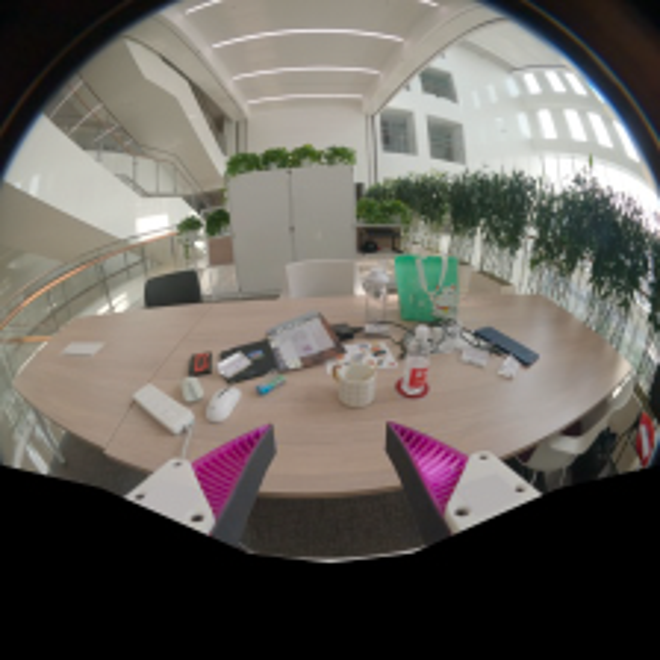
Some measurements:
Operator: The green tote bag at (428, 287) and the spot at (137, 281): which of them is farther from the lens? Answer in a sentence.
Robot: Of the green tote bag at (428, 287) and the spot at (137, 281), the camera is farther from the spot at (137, 281).
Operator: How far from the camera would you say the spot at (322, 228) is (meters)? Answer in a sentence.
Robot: In camera coordinates, the spot at (322, 228) has a depth of 2.999 m.
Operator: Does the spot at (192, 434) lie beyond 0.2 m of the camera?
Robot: yep
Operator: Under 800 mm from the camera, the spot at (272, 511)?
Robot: nope
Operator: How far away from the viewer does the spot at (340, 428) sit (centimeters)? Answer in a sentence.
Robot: The z-distance from the camera to the spot at (340, 428) is 52.7 cm.
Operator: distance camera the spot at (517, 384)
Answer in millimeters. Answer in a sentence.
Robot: The spot at (517, 384) appears at a camera distance of 604 mm.
